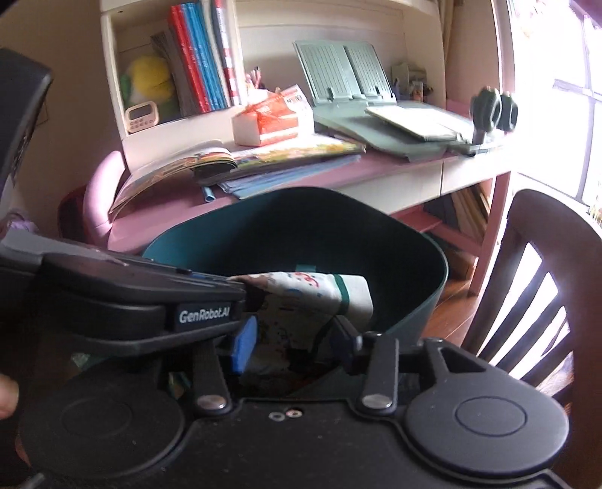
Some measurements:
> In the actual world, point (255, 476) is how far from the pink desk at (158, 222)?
0.318 m
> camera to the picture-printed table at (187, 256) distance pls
I can't spot any picture-printed table.
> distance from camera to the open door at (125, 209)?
I can't tell, because I don't see any open door.
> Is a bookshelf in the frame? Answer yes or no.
yes
